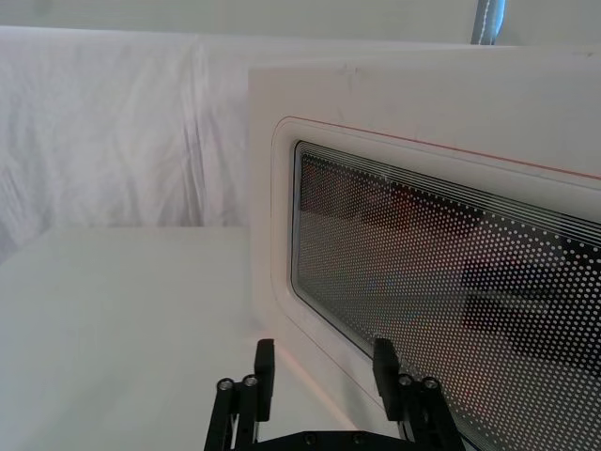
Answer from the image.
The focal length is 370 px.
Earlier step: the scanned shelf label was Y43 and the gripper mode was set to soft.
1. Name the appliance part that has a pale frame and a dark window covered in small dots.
A microwave door
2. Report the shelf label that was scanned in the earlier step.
Y43
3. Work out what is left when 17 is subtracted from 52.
Subtracting 17 from 52 leaves 35.
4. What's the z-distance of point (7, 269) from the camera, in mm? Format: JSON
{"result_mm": 488}
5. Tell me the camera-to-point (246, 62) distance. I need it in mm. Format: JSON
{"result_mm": 618}
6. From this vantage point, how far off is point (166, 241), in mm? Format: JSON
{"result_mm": 586}
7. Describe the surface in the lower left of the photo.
It is a plain, smooth, pale surface.
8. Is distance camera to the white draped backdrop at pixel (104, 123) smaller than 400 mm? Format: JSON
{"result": false}
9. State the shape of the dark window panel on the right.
It is a rectangle with rounded corners.
